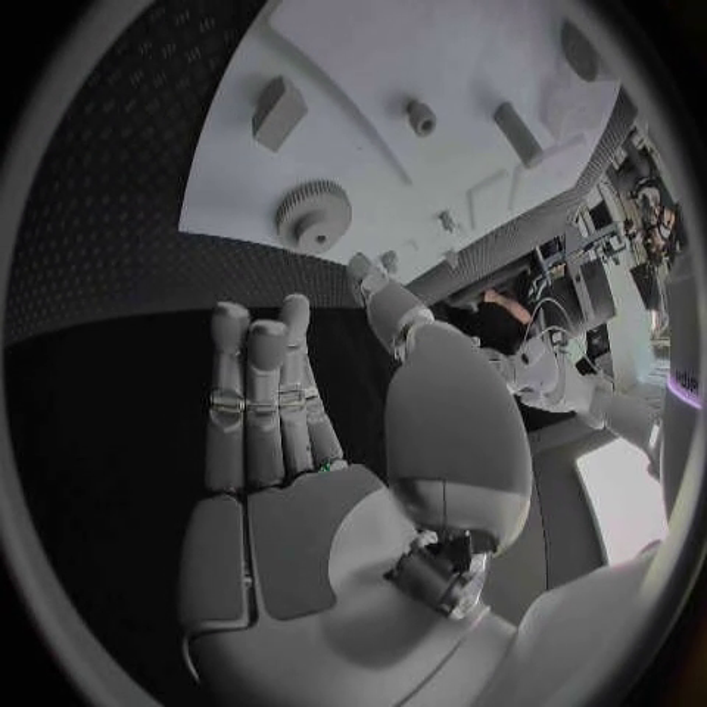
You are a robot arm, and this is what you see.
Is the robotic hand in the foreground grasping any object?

No, the robotic hand does not appear to be grasping anything.

Which has the lower depth value, the spot at column 371, row 242 or the spot at column 315, row 198?

The spot at column 315, row 198 is nearer the lens.

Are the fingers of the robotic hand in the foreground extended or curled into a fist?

The fingers are extended rather than curled into a fist.

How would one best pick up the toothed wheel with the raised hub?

Grip it by its central hub.

Estimate how far from the lens the spot at column 308, row 170 is. Roughly is fine.

The camera is 11 cm from the spot at column 308, row 170.

